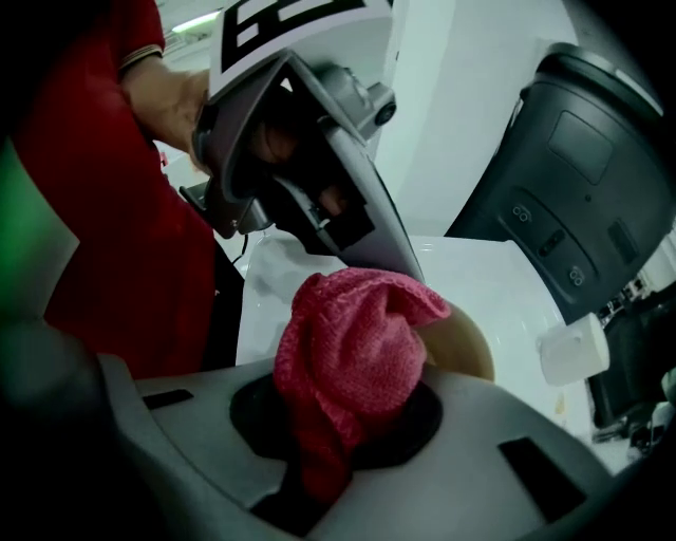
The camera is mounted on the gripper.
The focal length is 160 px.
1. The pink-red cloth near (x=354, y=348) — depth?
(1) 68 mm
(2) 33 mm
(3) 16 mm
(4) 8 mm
(1) 68 mm
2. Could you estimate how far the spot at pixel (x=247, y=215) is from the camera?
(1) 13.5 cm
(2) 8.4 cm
(2) 8.4 cm
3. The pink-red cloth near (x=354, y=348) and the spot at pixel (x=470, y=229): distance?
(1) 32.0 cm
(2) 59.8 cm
(2) 59.8 cm
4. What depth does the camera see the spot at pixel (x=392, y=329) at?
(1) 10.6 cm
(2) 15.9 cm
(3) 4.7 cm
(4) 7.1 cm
(4) 7.1 cm
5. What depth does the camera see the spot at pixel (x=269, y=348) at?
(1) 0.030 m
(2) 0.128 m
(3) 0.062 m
(2) 0.128 m
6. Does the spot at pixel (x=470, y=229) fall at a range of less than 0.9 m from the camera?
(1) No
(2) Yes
(2) Yes
